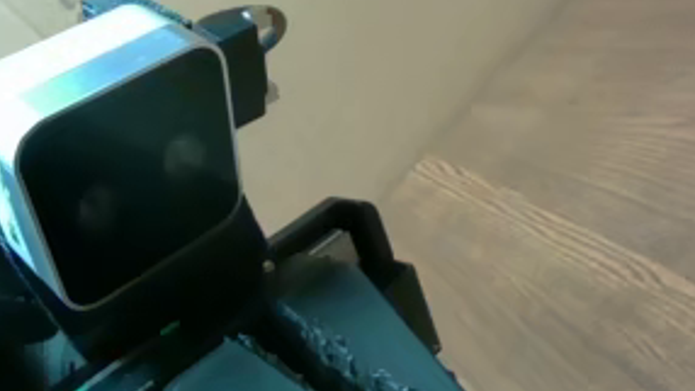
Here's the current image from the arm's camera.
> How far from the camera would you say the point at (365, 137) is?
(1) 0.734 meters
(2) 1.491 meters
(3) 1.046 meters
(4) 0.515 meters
3
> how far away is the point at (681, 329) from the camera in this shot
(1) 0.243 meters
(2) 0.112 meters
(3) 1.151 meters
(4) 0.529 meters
4
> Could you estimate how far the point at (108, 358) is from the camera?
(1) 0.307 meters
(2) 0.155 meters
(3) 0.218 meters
2
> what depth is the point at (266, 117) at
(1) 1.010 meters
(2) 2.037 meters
1
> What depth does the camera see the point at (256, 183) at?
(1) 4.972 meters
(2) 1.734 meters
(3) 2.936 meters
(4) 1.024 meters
4
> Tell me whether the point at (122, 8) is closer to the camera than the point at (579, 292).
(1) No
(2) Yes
2
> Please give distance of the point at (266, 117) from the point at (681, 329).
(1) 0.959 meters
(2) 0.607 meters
2
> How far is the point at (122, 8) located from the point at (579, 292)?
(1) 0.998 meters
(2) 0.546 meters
2
